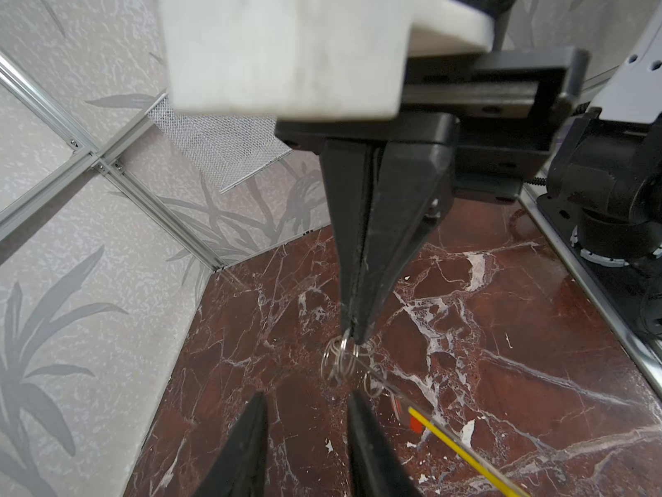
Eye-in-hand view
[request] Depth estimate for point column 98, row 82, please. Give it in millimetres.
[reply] 509
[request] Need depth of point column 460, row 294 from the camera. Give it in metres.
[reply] 0.390
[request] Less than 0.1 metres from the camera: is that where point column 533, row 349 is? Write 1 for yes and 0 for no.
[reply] 0
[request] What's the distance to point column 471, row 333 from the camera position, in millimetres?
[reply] 354
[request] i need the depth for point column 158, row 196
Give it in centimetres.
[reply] 68.0
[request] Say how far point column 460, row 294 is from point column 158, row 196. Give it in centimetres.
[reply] 70.7
